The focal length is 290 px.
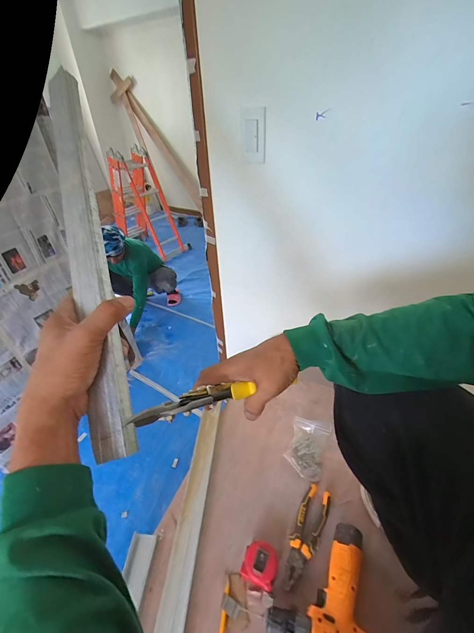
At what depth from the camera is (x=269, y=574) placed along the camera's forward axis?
51.6cm

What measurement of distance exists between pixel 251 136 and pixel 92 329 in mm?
673

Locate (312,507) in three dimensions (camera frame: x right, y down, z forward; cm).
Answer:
(16.1, 41.1, 61.3)

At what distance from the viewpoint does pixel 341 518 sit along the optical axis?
1.953 feet

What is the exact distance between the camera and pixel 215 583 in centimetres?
53.6

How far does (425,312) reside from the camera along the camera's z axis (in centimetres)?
35.4

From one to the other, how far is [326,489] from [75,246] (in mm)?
701

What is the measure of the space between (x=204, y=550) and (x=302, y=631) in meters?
0.218

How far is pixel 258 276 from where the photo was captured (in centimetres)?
97.5

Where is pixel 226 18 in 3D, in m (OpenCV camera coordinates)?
(-0.023, -0.611, 0.587)

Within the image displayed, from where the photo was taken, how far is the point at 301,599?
0.509 metres

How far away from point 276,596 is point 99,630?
1.541ft

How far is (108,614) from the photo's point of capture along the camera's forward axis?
0.206 metres

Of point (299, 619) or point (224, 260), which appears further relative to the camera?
point (224, 260)

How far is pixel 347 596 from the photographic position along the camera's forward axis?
1.585 feet

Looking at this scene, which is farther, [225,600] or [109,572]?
[225,600]

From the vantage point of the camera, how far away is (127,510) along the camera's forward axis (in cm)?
125.1

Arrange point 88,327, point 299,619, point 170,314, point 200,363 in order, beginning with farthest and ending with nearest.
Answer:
1. point 170,314
2. point 200,363
3. point 299,619
4. point 88,327

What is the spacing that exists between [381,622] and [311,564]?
13.2cm

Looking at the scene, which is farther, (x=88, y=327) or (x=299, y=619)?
(x=299, y=619)

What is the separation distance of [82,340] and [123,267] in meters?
2.131

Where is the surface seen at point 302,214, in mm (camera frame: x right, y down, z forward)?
(178, -278, 779)

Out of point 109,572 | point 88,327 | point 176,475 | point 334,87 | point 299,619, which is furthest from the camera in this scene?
point 176,475
